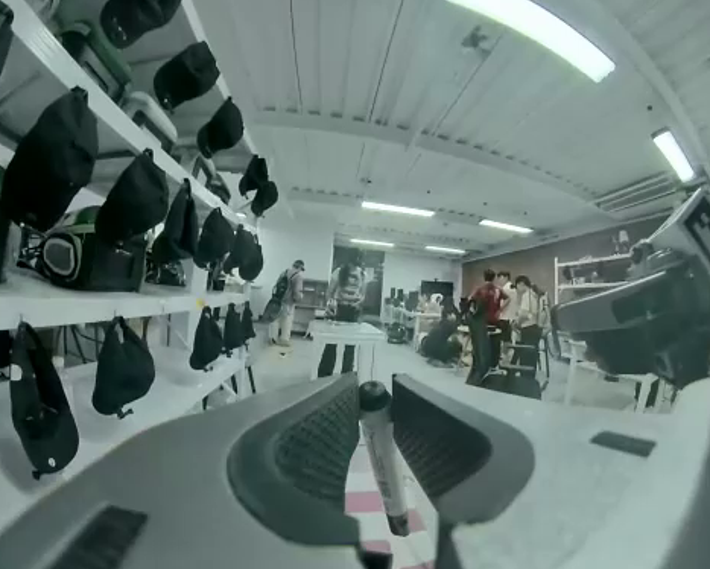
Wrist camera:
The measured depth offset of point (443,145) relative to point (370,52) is 89 cm.
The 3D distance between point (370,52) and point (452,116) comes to 102 cm.
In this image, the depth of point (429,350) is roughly 369 cm.
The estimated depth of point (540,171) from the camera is 226 cm.
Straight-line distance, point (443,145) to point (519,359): 227 cm.
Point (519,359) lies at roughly 167 cm from the camera.
